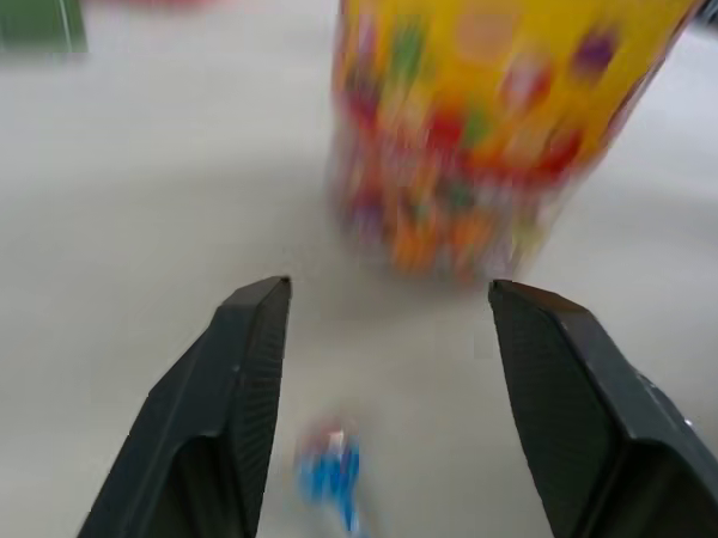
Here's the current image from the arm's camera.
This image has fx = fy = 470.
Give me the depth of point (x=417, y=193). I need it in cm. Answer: Approximately 21.0 cm
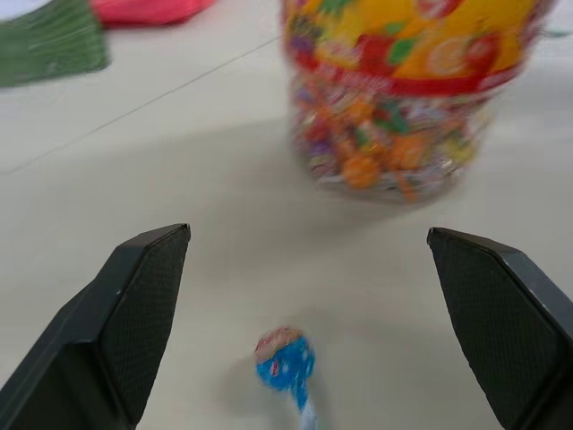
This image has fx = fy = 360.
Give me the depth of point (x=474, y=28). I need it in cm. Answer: Approximately 13.8 cm
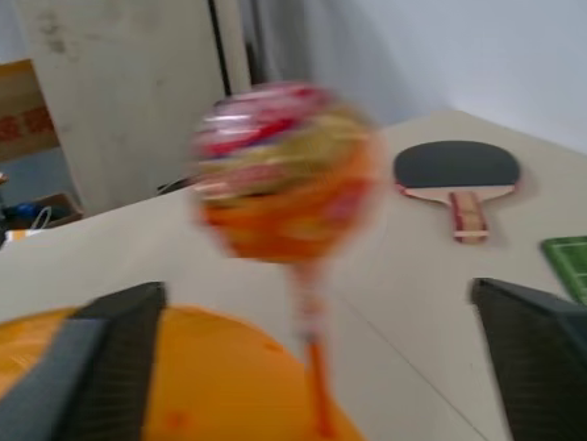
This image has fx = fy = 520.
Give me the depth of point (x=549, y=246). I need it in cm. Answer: Approximately 47.1 cm
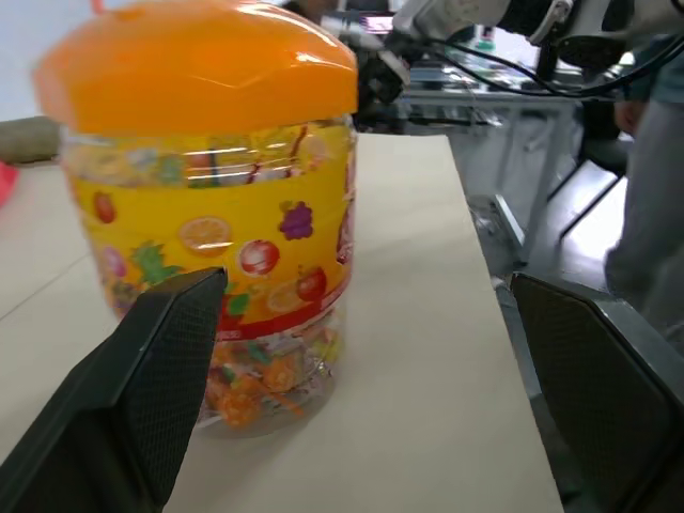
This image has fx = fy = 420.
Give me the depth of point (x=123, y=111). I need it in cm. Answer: Approximately 11.8 cm
